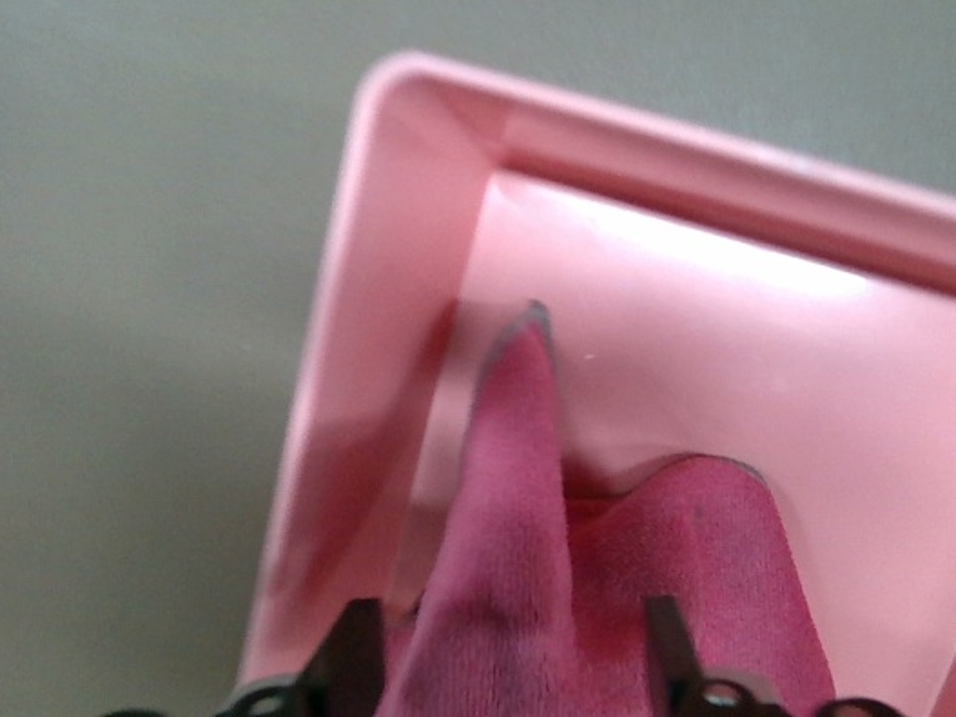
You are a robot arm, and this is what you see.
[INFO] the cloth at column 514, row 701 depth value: 156 millimetres
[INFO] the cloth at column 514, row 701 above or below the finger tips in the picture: below
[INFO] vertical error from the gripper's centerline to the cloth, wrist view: down: 13 millimetres
